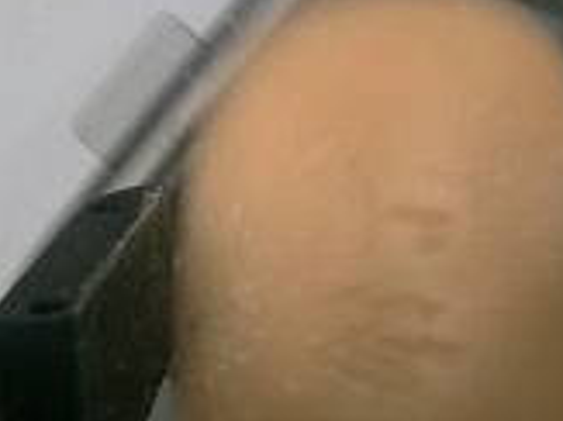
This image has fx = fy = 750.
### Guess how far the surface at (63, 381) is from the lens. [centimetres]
7.3 centimeters

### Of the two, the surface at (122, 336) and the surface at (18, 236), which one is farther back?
the surface at (18, 236)

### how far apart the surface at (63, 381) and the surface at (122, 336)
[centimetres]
1.2 centimeters

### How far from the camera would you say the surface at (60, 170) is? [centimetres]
17.4 centimeters

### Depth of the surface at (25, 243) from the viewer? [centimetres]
17.2 centimeters

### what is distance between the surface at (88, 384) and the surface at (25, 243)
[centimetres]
10.5 centimeters

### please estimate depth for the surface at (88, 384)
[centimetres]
7.5 centimeters

